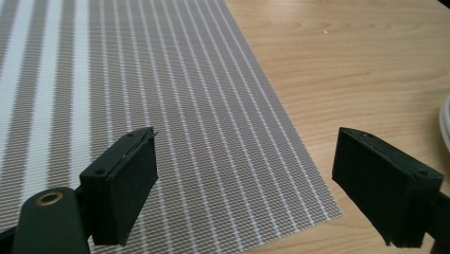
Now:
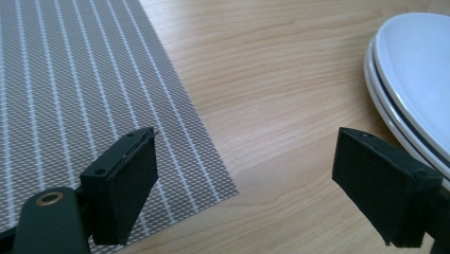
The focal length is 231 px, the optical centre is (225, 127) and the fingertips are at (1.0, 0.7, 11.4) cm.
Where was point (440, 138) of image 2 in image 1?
out of view
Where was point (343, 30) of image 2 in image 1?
[413, 84]
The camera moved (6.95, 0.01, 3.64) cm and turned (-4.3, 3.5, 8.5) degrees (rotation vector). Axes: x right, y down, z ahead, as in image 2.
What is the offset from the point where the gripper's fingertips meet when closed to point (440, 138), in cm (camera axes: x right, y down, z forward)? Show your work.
Match in image 1: out of view, so can't triangulate
Depth ≈ 13.2 cm
Right of the camera ≈ 12.5 cm
Down from the camera ≈ 0.6 cm
From the fingertips = (right, down, depth) − fingertips = (12.5, 0.6, 13.2) − (1.0, 0.7, 11.4) = (11.5, -0.1, 1.8) cm
Would the fingertips close on that exact spot? no
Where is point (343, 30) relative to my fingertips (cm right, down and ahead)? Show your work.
Match in image 1: (413, 84)
Lens distortion: small
Corrected for the turn = (413, 84) rotated by (4.3, -3.5, -8.5) degrees = (385, 42)
Disparity in x = 385 − 343 = 42 px
Pixels from centre = 385 − 225 = 160 px
Depth = (focal length × move right − pixels from centre × move ahead) ÷ disparity = (231 × 6.95 − 160 × 3.64) ÷ 42 = (1605.45 − 582.4) ÷ 42 = 1023.05 ÷ 42 = 24.4 cm
Right of the camera ≈ 12.6 cm
Down from the camera ≈ -10.4 cm
From the fingertips = (right, down, depth) − fingertips = (12.6, -10.4, 24.4) − (1.0, 0.7, 11.4) = (11.6, -11.1, 13.0) cm
Would the fingertips close on that exact spot? no
